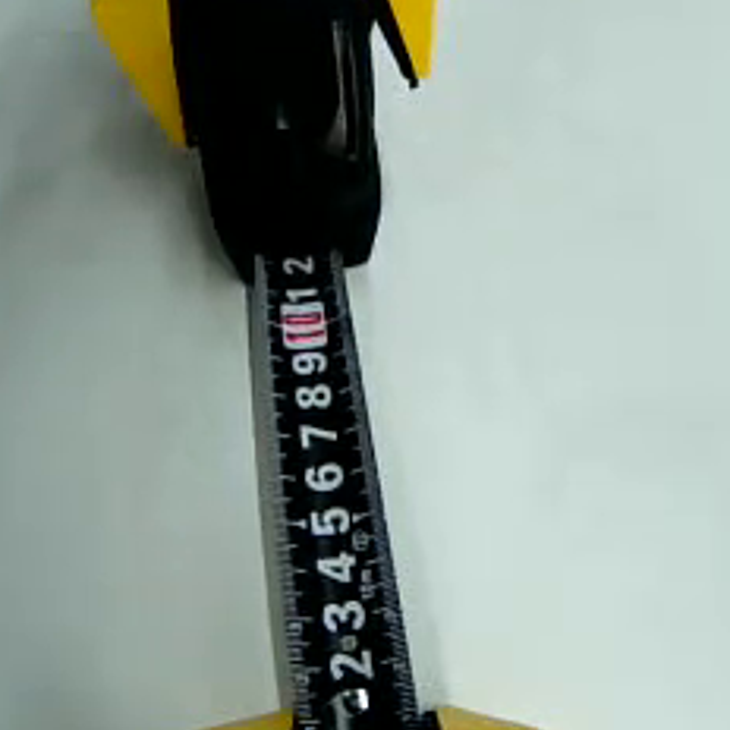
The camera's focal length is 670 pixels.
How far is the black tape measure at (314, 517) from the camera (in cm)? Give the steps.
Real size ≈ 2.4 cm
Edges: (267, 525), (382, 506)
Apparent size = √((382 - 267)² + (525 - 506)²) = 117 px
Distance from the camera = focal length × real size / apparent size = 670 × 2.4 / 117 = 13.7 cm
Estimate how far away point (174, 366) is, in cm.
16.6
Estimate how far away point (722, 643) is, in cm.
12.8
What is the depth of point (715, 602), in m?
0.133
